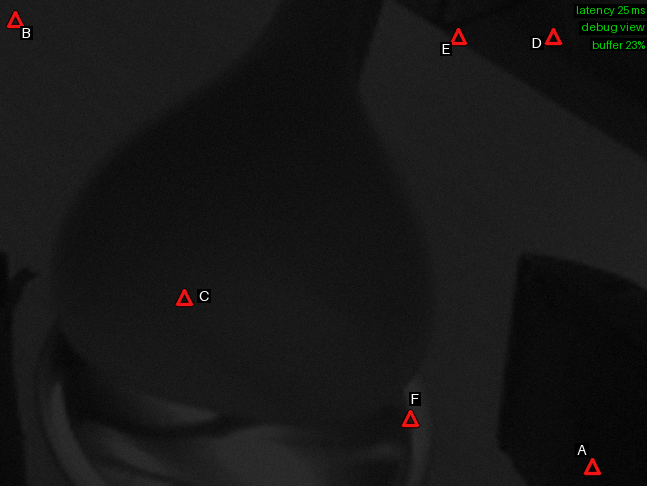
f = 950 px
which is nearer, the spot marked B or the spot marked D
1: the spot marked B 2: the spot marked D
1
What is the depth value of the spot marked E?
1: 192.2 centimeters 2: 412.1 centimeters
1
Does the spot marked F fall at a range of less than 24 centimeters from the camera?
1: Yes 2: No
2
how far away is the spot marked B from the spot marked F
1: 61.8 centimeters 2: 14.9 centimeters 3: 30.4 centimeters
3
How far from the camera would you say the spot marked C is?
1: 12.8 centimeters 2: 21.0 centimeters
2
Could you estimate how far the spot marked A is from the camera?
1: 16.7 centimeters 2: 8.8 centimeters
2
